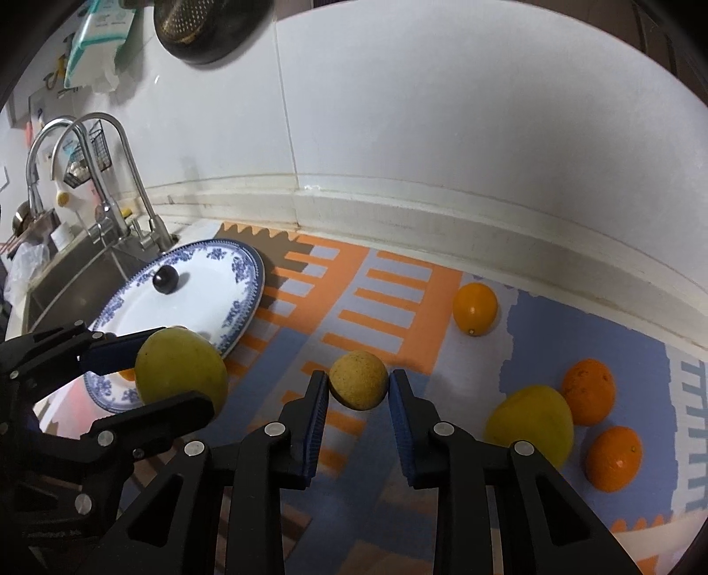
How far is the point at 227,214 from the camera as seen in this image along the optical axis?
34.7 cm

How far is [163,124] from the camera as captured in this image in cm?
28.9

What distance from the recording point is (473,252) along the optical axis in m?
0.23

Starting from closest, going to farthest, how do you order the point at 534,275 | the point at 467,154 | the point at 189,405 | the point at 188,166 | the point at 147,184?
the point at 189,405 → the point at 467,154 → the point at 534,275 → the point at 188,166 → the point at 147,184

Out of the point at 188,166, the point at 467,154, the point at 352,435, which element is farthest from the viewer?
the point at 188,166

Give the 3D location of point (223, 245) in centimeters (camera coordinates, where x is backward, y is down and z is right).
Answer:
(-27.1, -6.5, -14.9)

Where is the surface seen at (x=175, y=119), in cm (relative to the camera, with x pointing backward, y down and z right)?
(-27.5, -28.5, -28.1)

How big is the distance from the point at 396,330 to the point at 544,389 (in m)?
0.11

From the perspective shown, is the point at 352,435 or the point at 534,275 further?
the point at 534,275

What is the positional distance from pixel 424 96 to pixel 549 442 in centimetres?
24.4

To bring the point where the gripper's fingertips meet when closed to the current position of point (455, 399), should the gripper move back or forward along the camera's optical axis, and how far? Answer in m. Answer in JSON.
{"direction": "forward", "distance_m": 0.019}

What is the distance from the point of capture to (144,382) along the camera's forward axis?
8.8 cm

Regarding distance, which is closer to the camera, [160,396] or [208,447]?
[208,447]

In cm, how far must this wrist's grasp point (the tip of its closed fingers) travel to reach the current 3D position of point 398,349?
5.5

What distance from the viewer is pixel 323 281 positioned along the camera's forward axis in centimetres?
23.1

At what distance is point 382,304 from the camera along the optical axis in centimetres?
20.6

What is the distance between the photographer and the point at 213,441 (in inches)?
5.31

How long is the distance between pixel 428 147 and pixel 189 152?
355mm

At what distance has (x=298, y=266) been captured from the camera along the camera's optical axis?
250 mm

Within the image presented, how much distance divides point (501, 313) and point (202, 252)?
0.31 meters

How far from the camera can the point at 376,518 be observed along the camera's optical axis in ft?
0.34

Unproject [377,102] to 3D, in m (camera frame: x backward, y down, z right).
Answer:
(-0.188, -0.174, 0.017)

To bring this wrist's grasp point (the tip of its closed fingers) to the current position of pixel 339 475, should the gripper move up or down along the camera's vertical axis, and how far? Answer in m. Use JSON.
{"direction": "down", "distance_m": 0.053}

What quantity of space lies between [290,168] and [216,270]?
13.9cm

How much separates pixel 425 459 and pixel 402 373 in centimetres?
4.5

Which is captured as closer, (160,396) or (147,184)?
(160,396)

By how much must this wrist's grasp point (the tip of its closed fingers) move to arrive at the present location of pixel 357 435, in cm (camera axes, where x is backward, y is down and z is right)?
(-0.9, 3.5, -0.1)
